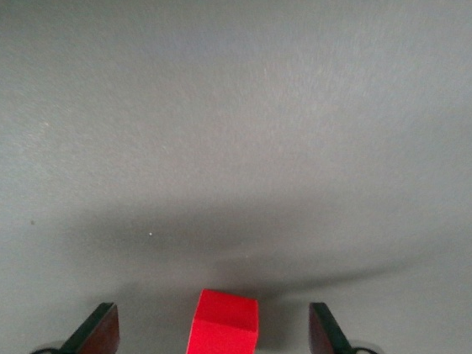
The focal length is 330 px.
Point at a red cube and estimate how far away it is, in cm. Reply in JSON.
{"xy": [223, 336], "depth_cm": 16.0}
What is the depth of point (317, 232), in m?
0.184
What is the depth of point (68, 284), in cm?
19.6
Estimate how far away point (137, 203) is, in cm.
18.7
